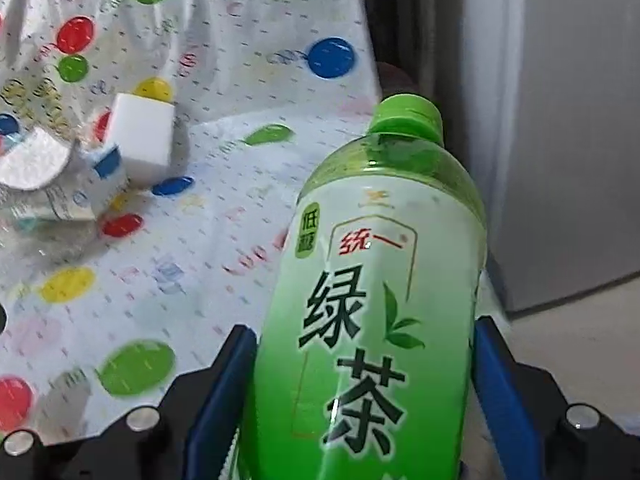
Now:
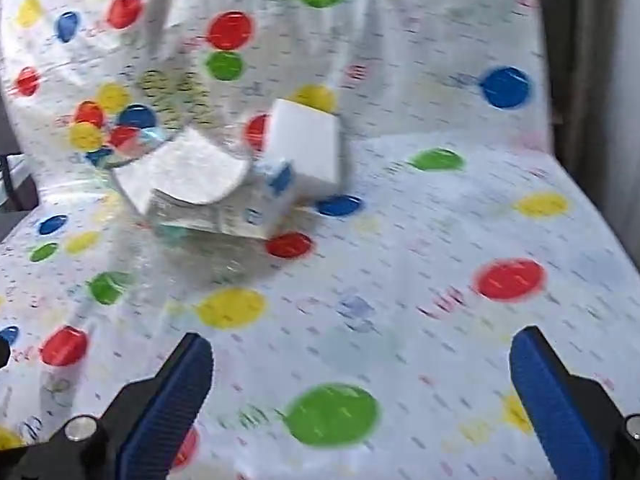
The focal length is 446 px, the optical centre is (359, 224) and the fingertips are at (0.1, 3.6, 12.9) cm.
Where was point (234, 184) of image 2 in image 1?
[60, 169]
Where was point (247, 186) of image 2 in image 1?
[73, 171]
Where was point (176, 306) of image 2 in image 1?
[24, 289]
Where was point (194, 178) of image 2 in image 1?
[34, 170]
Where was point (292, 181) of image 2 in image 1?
[121, 165]
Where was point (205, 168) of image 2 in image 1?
[45, 161]
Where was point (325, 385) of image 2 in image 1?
[134, 343]
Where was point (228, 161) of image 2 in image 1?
[64, 151]
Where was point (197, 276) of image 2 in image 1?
[43, 261]
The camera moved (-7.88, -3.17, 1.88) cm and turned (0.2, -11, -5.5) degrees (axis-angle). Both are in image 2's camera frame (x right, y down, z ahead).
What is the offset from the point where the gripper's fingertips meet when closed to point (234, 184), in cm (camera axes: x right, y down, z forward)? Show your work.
In image 1: (60, 169)
Lens distortion: too large to triangulate
Depth ≈ 30.0 cm
Right of the camera ≈ -8.6 cm
Down from the camera ≈ -2.8 cm
Offset = (right, down, depth) - fingertips = (-8.6, -2.8, 30.0) - (0.1, 3.6, 12.9) = (-8.7, -6.4, 17.1) cm
Between the fingers? no
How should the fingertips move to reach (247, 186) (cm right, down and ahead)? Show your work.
In image 1: (73, 171)
Lens distortion: too large to triangulate
Depth ≈ 31.5 cm
Right of the camera ≈ -8.1 cm
Down from the camera ≈ -2.8 cm
Offset = (right, down, depth) - fingertips = (-8.1, -2.8, 31.5) - (0.1, 3.6, 12.9) = (-8.2, -6.4, 18.6) cm
Between the fingers? no
